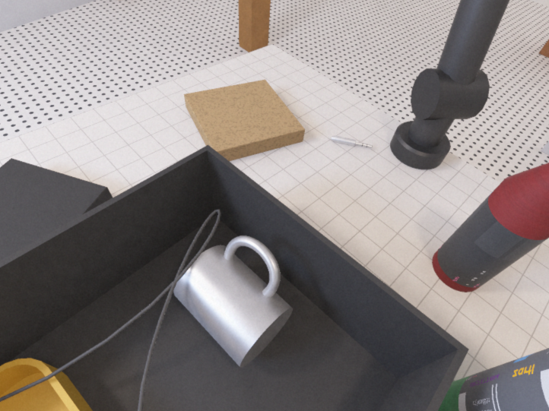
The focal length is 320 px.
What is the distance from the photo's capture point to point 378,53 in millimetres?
2317

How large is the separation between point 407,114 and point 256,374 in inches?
74.51

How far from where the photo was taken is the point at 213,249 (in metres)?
0.324

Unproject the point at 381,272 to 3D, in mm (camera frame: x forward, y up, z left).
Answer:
(402, -86, -137)

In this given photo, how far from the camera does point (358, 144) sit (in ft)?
1.781

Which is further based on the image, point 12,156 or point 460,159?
point 460,159

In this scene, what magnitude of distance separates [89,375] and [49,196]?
0.717ft

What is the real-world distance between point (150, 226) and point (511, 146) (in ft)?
6.804

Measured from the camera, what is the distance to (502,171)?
163.2cm

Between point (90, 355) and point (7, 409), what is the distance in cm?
7.0

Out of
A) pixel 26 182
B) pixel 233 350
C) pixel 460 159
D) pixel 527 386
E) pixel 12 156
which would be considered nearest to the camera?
pixel 527 386

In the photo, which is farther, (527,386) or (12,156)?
(12,156)

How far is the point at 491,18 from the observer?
38.0 cm

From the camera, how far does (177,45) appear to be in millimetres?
2151

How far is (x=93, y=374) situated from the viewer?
1.014 ft

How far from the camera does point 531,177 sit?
0.283 meters

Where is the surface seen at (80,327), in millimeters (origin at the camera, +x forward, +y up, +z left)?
(335, -126, 199)
